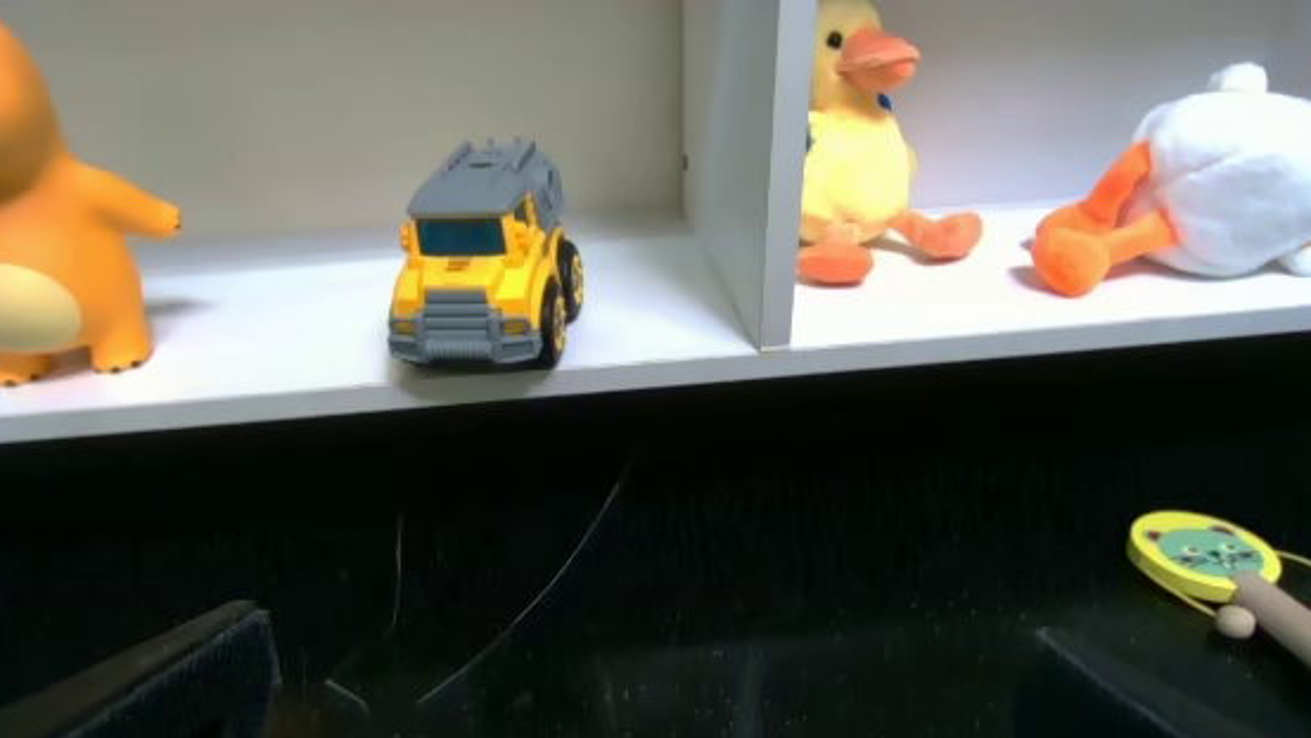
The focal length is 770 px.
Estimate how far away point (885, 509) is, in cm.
35.8
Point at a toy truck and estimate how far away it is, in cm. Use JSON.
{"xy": [489, 293], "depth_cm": 26.6}
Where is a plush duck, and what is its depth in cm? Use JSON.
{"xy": [1238, 191], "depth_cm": 30.4}
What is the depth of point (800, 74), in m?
0.247
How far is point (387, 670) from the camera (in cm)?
29.5
